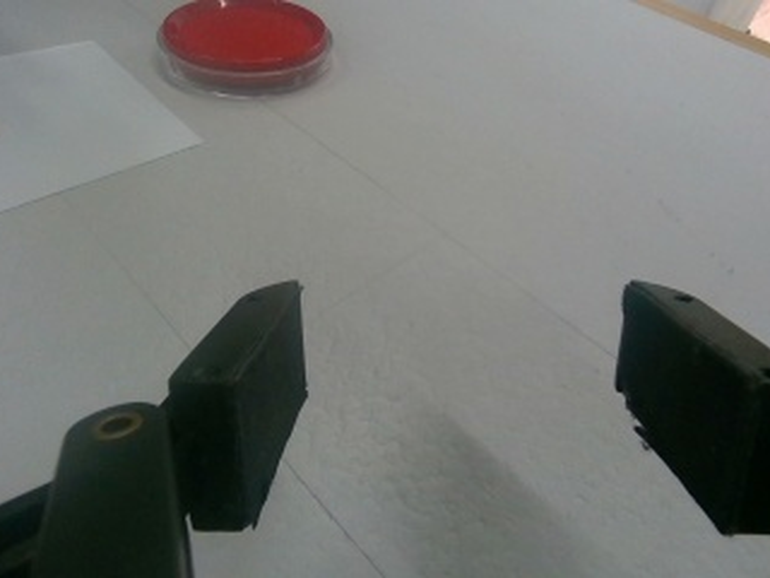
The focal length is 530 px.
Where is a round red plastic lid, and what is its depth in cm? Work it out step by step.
Pixel: (261, 37)
Endpoints: (162, 36), (328, 36)
Apparent size = 328 - 162 = 166 px
Physical size ≈ 7.4 cm
Distance from the camera = focal length * physical size / apparent size = 530 * 7.4 / 166 = 23.6 cm
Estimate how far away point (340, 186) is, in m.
0.200
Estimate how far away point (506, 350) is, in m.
0.158
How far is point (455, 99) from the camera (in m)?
0.254
